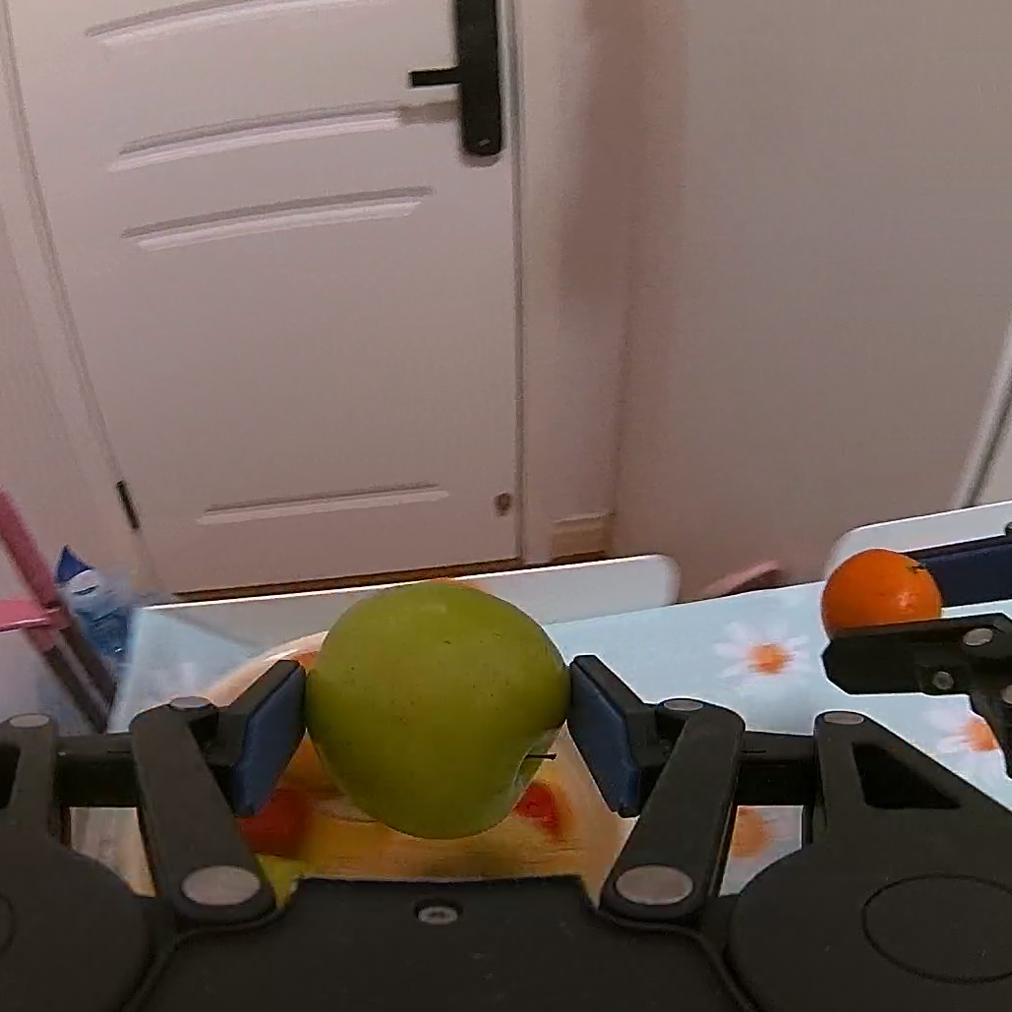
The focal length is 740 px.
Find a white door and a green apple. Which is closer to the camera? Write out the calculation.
White door: at (271, 221), depth ≈ 106.5 cm
Green apple: at (439, 708), depth ≈ 12.5 cm
Comparison: 12.5 < 106.5
Answer: green apple
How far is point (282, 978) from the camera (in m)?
0.05
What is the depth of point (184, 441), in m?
1.28
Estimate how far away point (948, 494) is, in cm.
47.9
